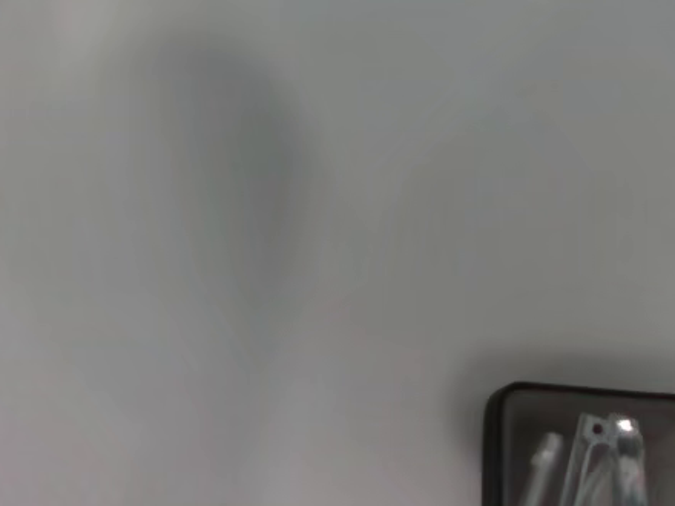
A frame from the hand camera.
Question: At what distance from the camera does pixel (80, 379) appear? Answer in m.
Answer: 0.271

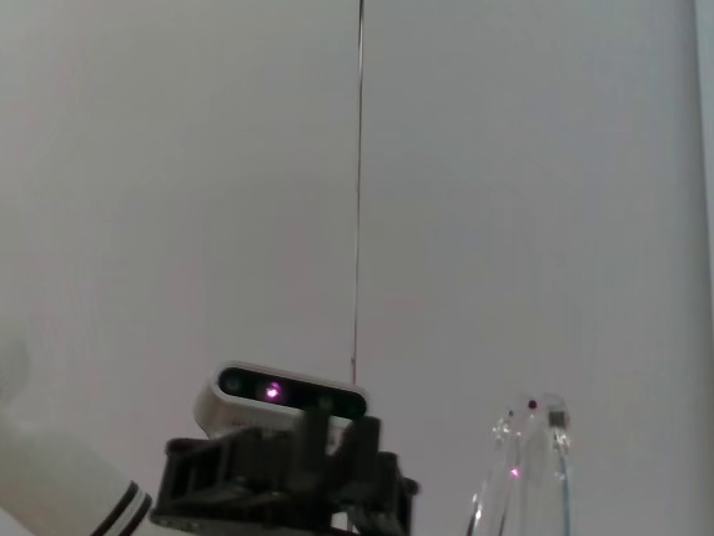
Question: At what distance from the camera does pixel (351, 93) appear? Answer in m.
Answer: 0.862

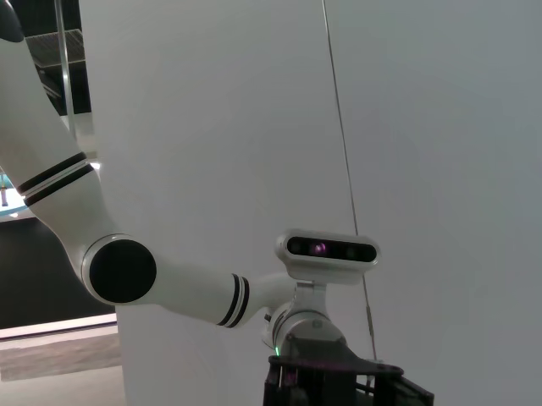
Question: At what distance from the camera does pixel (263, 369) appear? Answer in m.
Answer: 0.858

